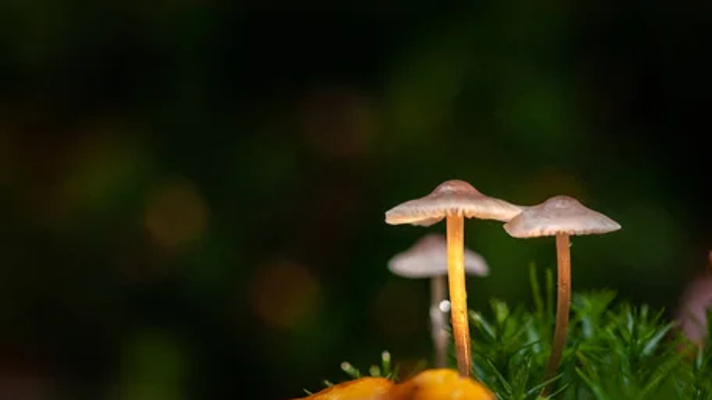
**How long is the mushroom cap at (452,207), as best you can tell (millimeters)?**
I'd say 24 millimeters.

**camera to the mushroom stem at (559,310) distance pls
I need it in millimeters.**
Depth: 249 millimeters.

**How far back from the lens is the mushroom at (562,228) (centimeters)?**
It's about 24.3 centimeters away.

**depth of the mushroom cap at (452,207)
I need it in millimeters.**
243 millimeters from the camera.

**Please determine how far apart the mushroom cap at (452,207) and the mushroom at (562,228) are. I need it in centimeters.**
Approximately 2.0 centimeters.

